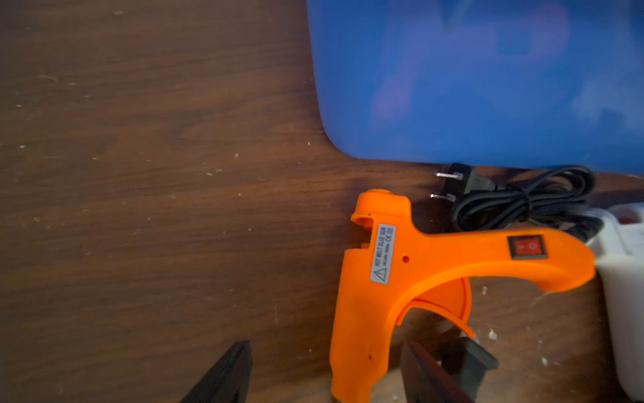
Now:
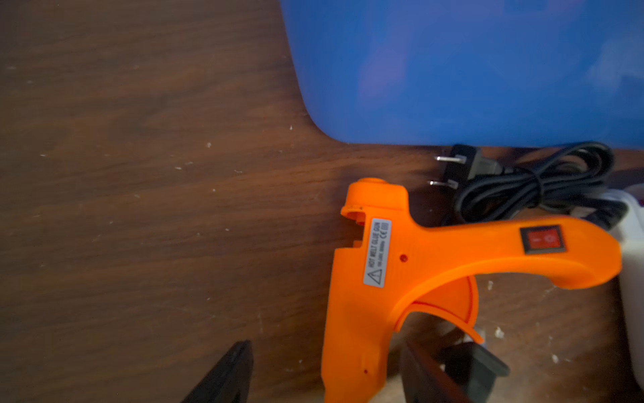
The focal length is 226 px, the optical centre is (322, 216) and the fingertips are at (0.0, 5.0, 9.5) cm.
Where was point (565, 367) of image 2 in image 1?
[554, 370]
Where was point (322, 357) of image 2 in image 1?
[330, 346]
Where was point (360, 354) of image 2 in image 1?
[366, 340]
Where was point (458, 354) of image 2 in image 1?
[453, 350]
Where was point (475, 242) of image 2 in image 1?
[468, 247]
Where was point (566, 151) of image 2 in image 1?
[552, 172]
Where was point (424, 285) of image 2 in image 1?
[424, 283]
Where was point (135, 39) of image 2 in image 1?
[178, 63]
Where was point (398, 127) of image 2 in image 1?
[403, 146]
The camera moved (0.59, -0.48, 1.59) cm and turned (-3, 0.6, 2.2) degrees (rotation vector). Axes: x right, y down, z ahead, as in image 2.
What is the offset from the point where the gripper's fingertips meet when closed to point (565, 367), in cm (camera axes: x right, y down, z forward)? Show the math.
In image 1: (554, 370)
Lens distortion: small
Without the rotation = (554, 370) rotated by (3, -0.6, -2.2) degrees = (547, 343)
Disparity in y = 343 - 367 = -24 px
Pixels from centre = 343 - 216 = 127 px
Depth = (focal length × move down - pixels from centre × move ahead) / disparity = (226 × (-0.48) - 127 × 1.59) / (-24) = (-108.48 - 201.93) / (-24) = -310.41 / (-24) = 12.9 cm
Right of the camera ≈ 14.0 cm
Down from the camera ≈ 8.0 cm
Offset = (right, down, depth) - fingertips = (14.0, 8.0, 12.9) - (0.0, 5.0, 9.5) = (14.0, 3.0, 3.4) cm
Between the fingers? no
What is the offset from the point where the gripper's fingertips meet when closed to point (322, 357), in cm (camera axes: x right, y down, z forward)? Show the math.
In image 1: (330, 346)
Lens distortion: small
Without the rotation = (330, 346) rotated by (3, -0.6, -2.2) degrees = (332, 330)
Disparity in y = 330 - 357 = -27 px
Pixels from centre = 330 - 216 = 114 px
Depth = (focal length × move down - pixels from centre × move ahead) / disparity = (226 × (-0.48) - 114 × 1.59) / (-27) = (-108.48 - 181.26) / (-27) = -289.74 / (-27) = 10.7 cm
Right of the camera ≈ 0.0 cm
Down from the camera ≈ 6.2 cm
Offset = (right, down, depth) - fingertips = (0.0, 6.2, 10.7) - (0.0, 5.0, 9.5) = (0.0, 1.2, 1.2) cm
Between the fingers? maybe
